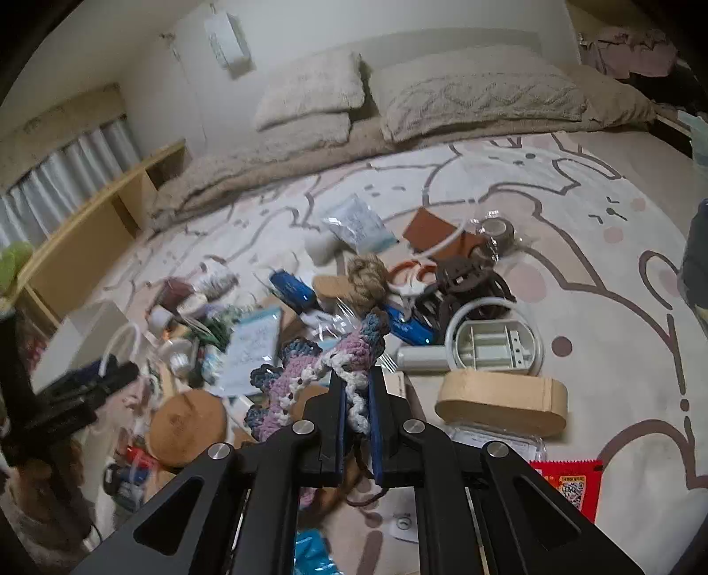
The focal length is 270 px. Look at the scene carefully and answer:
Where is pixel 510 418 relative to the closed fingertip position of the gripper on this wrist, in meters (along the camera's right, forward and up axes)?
(0.091, 0.005, -0.031)

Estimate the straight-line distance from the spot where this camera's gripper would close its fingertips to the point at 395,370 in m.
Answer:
0.08

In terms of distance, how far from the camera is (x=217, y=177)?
0.72 meters

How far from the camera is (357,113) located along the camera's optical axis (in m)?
0.73

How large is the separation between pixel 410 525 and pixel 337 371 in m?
0.11

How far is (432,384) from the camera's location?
19.9 cm

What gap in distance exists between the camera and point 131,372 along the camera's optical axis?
0.17 m

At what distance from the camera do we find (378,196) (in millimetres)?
459

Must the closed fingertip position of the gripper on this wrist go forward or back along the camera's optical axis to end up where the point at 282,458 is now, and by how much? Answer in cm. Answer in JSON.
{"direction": "back", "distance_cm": 6.6}

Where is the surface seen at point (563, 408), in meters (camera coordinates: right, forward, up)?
(0.121, 0.118, -0.061)

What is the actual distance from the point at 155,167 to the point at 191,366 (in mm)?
1285

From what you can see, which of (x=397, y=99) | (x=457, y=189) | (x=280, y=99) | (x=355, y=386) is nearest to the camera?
(x=355, y=386)

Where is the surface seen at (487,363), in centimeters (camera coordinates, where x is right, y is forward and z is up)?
(9.5, 18.0, -4.3)

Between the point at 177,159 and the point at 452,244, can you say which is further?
the point at 177,159

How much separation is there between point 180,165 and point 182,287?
3.867 ft

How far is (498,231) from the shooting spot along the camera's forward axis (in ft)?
0.87

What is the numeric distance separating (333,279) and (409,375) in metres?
0.14

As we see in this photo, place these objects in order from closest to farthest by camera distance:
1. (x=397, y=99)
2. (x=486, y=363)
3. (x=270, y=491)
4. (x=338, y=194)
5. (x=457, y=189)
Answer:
(x=270, y=491)
(x=486, y=363)
(x=457, y=189)
(x=338, y=194)
(x=397, y=99)

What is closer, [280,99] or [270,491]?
[270,491]

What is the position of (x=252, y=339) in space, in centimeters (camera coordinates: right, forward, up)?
(-10.3, 25.5, -3.4)

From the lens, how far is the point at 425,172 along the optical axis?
18.92 inches

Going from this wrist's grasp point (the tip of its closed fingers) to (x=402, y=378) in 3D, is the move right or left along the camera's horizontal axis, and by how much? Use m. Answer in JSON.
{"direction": "right", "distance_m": 0.032}

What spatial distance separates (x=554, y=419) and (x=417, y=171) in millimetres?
496

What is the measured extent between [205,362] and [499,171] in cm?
54.9

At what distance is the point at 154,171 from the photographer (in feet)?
3.10

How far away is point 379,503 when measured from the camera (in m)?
0.14
